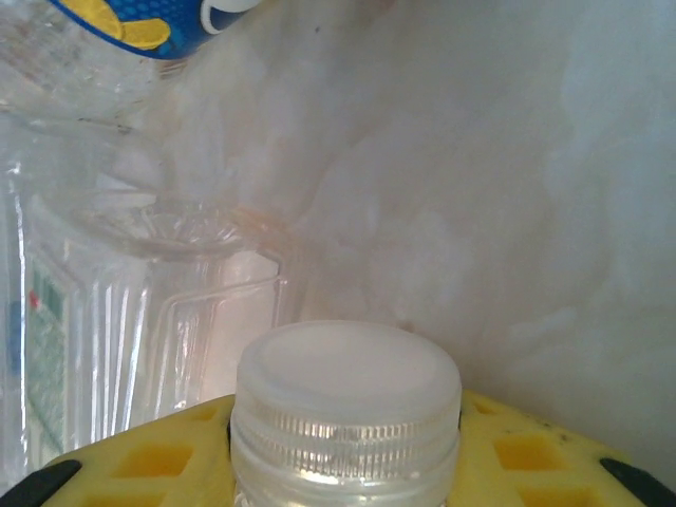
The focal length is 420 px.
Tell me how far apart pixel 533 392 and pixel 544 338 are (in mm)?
12

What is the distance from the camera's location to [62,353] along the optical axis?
0.090 m

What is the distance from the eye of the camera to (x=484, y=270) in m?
0.089

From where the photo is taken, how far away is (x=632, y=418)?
74 mm

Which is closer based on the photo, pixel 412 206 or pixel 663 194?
pixel 663 194

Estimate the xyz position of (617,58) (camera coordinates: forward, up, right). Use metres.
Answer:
(0.071, 0.034, 0.048)

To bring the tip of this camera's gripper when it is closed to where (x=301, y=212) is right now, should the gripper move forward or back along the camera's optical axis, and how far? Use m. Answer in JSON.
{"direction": "forward", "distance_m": 0.028}

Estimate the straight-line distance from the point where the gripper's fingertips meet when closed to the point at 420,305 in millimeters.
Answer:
31

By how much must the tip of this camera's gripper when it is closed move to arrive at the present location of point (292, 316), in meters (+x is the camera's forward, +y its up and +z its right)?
(0.034, 0.017, -0.015)

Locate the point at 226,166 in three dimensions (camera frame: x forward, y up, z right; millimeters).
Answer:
(141, 31, -38)

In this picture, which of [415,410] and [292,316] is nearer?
[415,410]

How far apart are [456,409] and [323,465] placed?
0.083 feet

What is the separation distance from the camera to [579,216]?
0.076m

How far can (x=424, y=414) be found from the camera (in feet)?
0.219

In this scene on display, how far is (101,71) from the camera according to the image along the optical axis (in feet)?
0.633

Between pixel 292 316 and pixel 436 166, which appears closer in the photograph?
pixel 436 166

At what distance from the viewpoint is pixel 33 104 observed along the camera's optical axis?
22.0cm

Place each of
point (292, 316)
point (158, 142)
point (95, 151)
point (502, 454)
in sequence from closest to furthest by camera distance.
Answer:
point (502, 454) → point (292, 316) → point (158, 142) → point (95, 151)

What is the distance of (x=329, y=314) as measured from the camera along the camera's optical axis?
4.64 inches

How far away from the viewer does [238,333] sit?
14.5 centimetres

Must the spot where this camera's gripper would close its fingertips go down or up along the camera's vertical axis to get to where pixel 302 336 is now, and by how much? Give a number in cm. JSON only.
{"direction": "up", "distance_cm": 1.8}

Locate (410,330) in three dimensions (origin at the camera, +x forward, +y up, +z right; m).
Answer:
(0.101, -0.018, 0.018)

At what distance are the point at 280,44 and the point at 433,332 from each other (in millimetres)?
92

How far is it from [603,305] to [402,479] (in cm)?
4.7

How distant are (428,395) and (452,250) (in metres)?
0.035

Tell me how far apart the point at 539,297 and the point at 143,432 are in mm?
78

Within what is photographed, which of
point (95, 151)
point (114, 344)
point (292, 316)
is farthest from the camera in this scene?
point (95, 151)
